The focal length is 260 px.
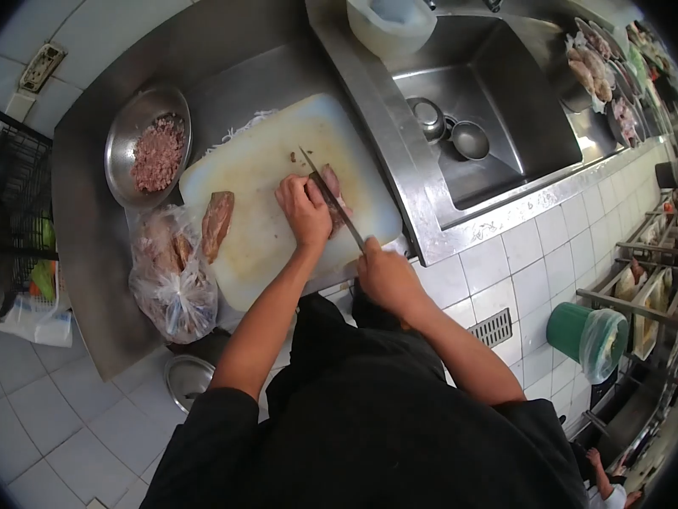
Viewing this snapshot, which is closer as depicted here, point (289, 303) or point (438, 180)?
point (289, 303)

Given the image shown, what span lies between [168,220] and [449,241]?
0.550 metres

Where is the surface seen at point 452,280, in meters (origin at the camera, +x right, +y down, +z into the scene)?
(0.601, 0.136, 1.276)

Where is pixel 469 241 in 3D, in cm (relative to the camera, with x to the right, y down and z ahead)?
(23.7, -2.5, 43.0)

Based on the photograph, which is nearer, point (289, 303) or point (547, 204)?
point (289, 303)

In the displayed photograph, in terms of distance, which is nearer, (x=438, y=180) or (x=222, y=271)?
(x=438, y=180)

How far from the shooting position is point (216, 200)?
444mm

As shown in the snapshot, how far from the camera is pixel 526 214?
0.418 metres

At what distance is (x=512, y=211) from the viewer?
0.421m

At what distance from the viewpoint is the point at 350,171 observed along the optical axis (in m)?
0.485

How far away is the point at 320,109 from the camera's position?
47.9cm

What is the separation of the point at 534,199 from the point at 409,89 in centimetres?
55.5

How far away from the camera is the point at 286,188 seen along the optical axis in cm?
42.4

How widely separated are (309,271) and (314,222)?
0.081 meters

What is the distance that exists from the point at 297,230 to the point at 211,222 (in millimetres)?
174

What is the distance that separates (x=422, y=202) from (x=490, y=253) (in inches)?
41.29

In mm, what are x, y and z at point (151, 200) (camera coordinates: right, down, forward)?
(-417, -123, 463)

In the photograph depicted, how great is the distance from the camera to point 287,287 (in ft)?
1.245

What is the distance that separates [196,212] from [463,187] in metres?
0.770

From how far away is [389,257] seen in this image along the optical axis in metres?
0.377

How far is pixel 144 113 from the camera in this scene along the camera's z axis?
0.430 meters
